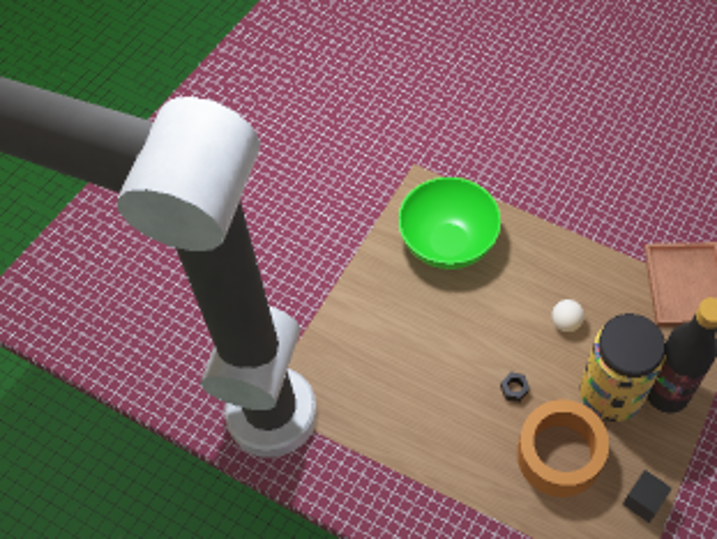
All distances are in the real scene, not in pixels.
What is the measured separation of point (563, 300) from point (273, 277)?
39.1 centimetres

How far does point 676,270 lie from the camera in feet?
4.306

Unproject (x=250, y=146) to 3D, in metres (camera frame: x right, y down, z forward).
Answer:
(-0.084, -0.098, 0.796)

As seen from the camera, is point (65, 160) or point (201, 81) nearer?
point (65, 160)

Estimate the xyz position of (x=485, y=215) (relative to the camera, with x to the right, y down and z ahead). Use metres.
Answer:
(0.175, -0.075, 1.347)

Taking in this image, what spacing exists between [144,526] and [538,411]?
3.188 ft

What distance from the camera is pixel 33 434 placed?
1.983 meters

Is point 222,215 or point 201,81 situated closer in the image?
point 222,215

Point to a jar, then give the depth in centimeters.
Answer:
[623, 367], 109.0 centimeters

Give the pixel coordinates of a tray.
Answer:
(685, 279)

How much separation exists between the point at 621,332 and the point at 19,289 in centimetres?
78.5

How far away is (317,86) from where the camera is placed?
1511mm

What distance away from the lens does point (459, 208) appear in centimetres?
136.9

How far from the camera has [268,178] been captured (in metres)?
1.430

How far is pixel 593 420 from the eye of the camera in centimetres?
116.7

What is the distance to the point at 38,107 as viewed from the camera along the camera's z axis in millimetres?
857

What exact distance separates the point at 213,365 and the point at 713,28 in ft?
3.281

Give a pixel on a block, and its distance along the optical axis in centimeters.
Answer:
(646,496), 112.5 centimeters

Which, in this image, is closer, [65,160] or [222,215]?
[222,215]

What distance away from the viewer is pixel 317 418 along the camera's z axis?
4.062ft
